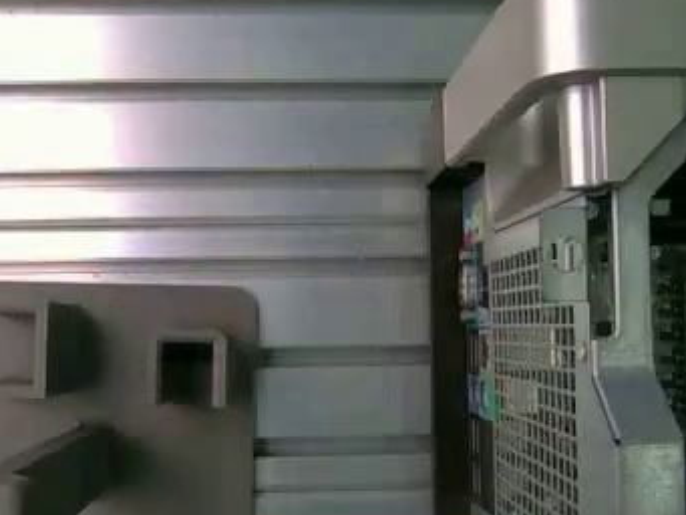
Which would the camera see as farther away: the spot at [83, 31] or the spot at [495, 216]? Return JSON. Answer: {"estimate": "spot at [83, 31]"}
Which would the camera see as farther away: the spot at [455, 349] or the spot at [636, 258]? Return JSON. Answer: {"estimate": "spot at [455, 349]"}
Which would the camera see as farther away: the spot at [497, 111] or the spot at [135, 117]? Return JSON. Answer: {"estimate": "spot at [135, 117]"}
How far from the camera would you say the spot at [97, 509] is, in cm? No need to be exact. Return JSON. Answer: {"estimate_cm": 33}
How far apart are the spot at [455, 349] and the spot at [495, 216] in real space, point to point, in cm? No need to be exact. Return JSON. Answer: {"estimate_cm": 7}
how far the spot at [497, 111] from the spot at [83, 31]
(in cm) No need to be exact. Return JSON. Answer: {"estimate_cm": 21}
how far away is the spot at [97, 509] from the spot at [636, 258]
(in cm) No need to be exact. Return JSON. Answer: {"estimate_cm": 25}
